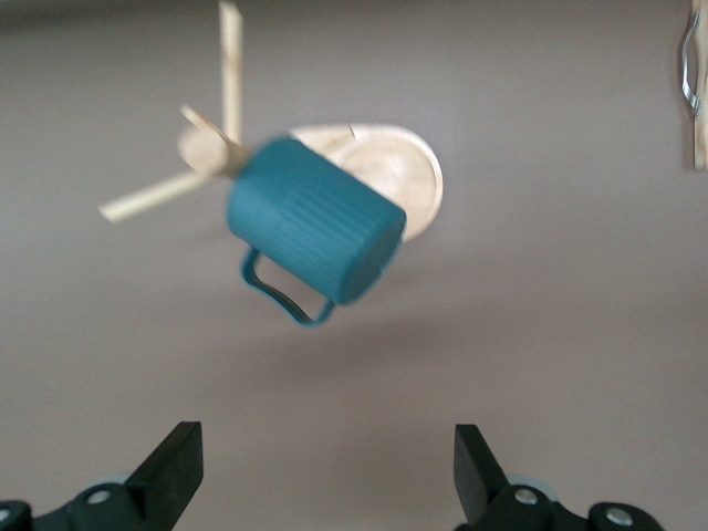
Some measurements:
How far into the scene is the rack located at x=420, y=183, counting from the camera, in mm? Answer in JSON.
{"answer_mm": 506}
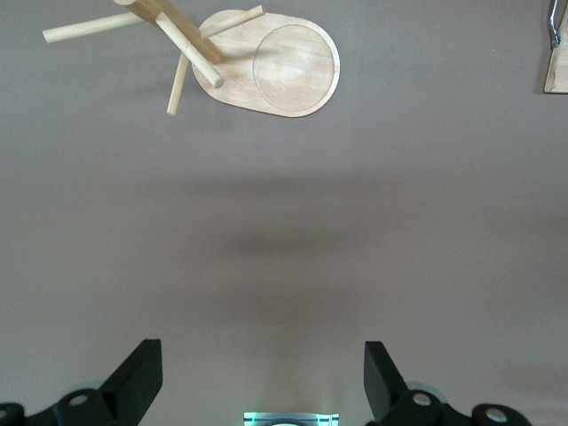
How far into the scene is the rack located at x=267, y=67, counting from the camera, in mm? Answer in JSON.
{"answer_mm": 497}
